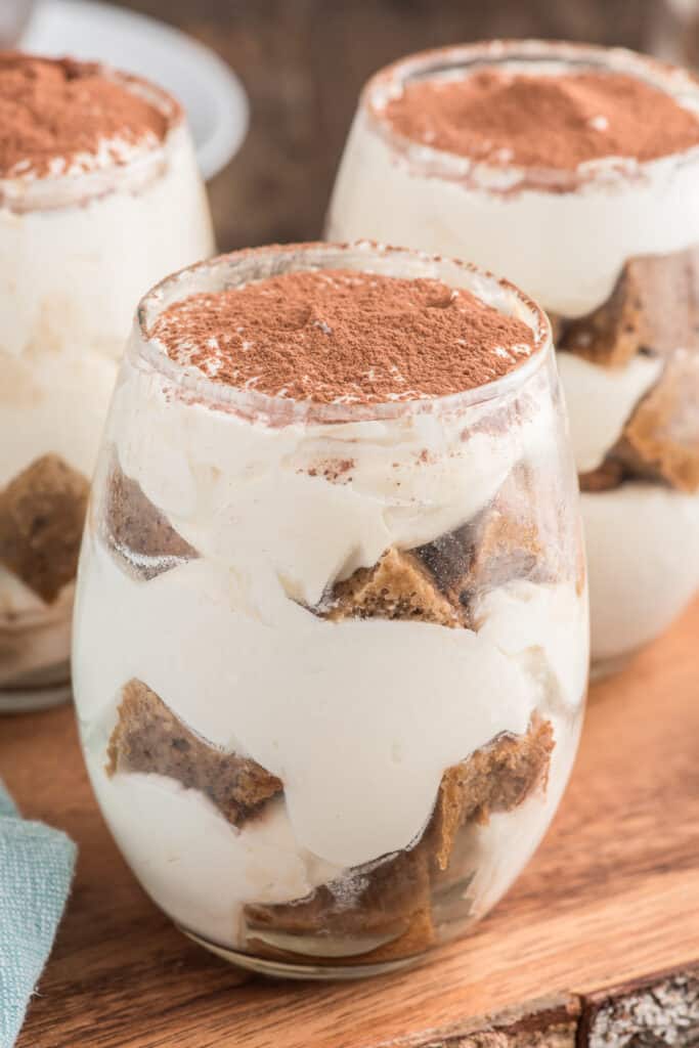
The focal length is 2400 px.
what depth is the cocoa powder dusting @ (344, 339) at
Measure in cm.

37.7

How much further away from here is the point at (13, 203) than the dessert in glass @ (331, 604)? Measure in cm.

7.2

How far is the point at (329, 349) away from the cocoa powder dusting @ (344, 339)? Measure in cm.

0.4

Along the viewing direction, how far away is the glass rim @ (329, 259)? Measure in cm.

41.0

